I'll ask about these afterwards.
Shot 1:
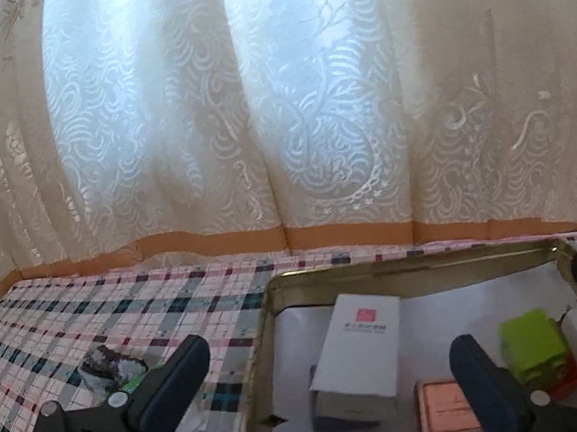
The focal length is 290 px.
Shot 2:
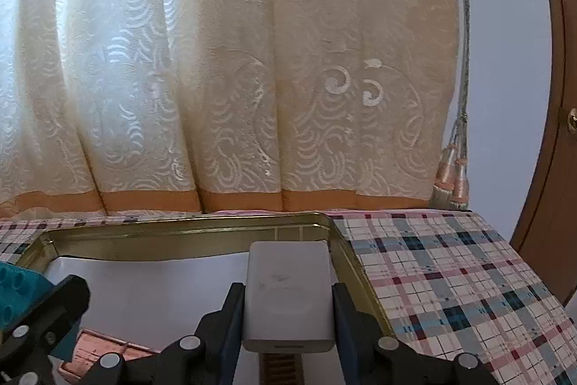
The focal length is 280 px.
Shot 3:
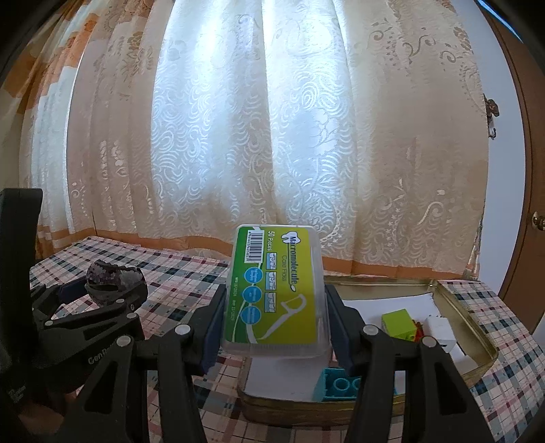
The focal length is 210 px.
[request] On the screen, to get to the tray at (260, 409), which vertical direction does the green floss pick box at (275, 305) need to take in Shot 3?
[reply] Down.
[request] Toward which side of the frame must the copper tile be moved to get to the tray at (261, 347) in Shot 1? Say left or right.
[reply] Left.
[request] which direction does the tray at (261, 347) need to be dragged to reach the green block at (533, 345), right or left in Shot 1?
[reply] Right.
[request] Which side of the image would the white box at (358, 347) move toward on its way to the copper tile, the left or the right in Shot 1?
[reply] Right.
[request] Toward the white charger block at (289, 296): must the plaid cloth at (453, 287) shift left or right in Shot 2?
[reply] Left.
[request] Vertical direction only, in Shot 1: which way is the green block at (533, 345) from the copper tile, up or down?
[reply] Up.
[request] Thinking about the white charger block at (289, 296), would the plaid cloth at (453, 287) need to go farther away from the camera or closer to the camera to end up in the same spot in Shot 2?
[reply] Closer.
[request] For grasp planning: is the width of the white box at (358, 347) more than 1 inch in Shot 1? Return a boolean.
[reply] True
